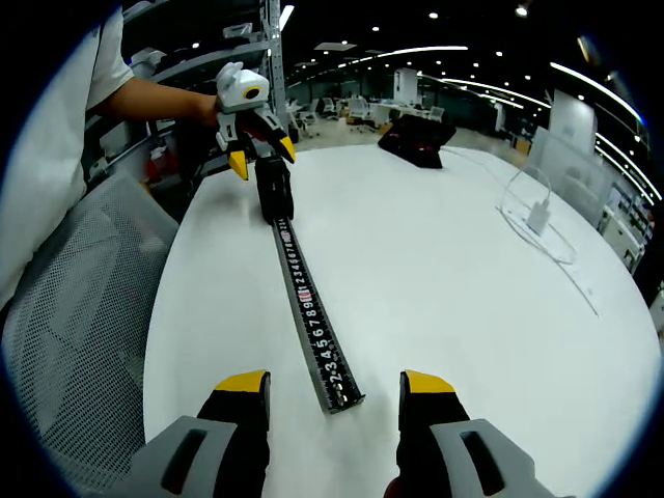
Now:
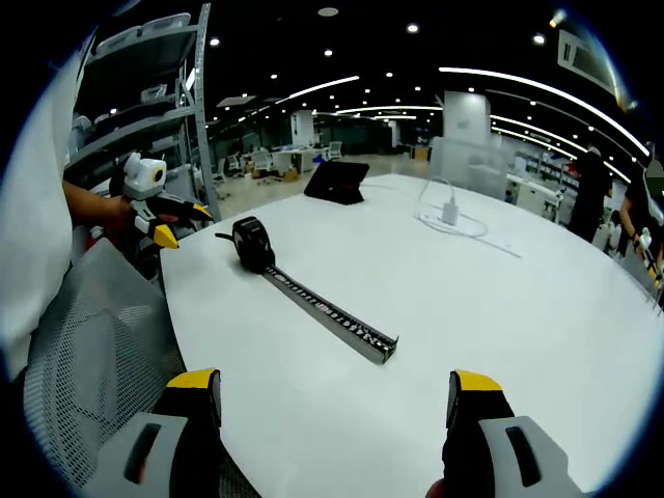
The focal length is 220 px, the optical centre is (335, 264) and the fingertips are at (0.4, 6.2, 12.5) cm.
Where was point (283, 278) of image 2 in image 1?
[289, 238]
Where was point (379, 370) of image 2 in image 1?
[322, 418]
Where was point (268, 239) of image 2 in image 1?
[288, 184]
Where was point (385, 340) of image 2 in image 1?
[349, 385]
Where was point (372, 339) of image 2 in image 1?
[335, 375]
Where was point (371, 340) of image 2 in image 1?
[333, 376]
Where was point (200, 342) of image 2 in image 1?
[176, 292]
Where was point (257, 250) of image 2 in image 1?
[275, 195]
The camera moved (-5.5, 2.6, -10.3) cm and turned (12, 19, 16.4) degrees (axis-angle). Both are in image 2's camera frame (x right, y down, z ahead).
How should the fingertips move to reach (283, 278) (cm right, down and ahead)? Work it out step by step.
In image 1: (289, 238)
Lens distortion: small
With the camera's turn undone = (289, 238) rotated by (-12, -19, -16.4) degrees = (205, 311)
Disparity in x = 205 - 283 = -78 px
Pixels from centre = 205 - 335 = -130 px
Depth = (focal length * move right - pixels from centre * move ahead) / disparity = (220 * (-5.5) - (-130) * (-10.3)) / (-78) = (-1210 - 1339) / (-78) = -2549 / (-78) = 32.7 cm
Right of the camera = (x - centre x) * depth / focal length = (283 - 335) * 32.7 / 220 = -7.7 cm
Down from the camera = (y - centre y) * depth / focal length = (278 - 264) * 32.7 / 220 = 2.1 cm
From the fingertips = (right, down, depth) - fingertips = (-7.7, 2.1, 32.7) - (0.4, 6.2, 12.5) = (-8.1, -4.1, 20.2) cm
Between the fingers? no
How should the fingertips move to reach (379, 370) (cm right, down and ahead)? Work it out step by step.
In image 1: (322, 418)
Lens distortion: too large to triangulate
Estimated depth ~ 19.7 cm
Right of the camera ~ 4.4 cm
Down from the camera ~ 10.6 cm
From the fingertips = (right, down, depth) - fingertips = (4.4, 10.6, 19.7) - (0.4, 6.2, 12.5) = (4.0, 4.4, 7.2) cm
Between the fingers? no
